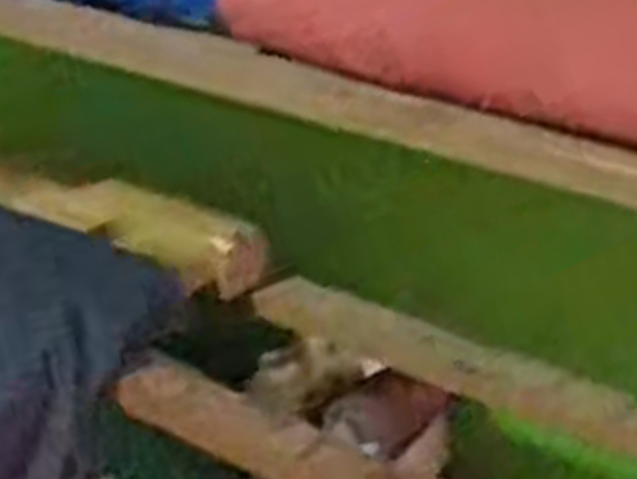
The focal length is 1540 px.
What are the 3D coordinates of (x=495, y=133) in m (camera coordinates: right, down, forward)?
(0.083, -0.050, 0.731)

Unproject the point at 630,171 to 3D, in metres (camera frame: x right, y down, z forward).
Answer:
(0.138, -0.030, 0.691)

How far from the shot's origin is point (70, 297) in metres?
0.991

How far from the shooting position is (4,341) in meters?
0.972

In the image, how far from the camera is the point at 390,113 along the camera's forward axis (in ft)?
2.485

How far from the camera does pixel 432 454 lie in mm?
1292

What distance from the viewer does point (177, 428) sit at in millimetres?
938

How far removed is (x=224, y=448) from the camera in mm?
923

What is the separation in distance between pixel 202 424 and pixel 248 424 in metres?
0.029

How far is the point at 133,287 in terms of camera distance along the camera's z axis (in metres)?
0.993

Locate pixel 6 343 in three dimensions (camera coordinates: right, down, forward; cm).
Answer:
(-19.8, 6.6, 97.0)

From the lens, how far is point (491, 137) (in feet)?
2.402

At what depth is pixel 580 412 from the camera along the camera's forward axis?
3.239 feet
